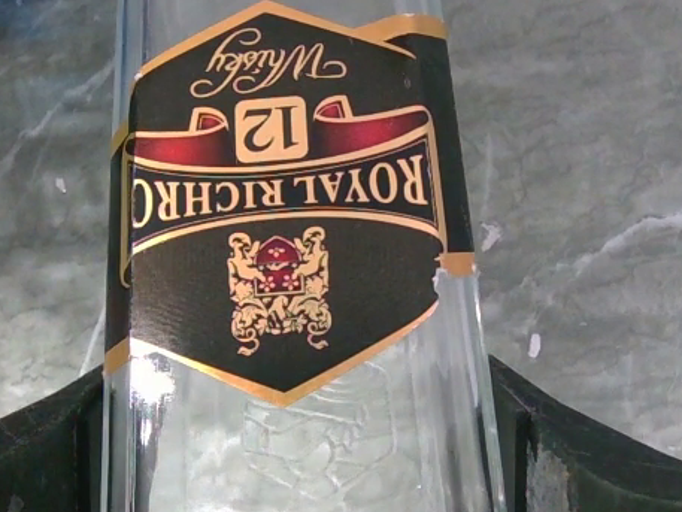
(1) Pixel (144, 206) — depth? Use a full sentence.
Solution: The range from the camera to pixel (144, 206) is 11 cm.
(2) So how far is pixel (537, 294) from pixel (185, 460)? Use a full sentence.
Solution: In the real scene, pixel (537, 294) and pixel (185, 460) are separated by 16 cm, point to point.
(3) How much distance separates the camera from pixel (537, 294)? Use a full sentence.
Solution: Pixel (537, 294) appears at a camera distance of 22 cm.
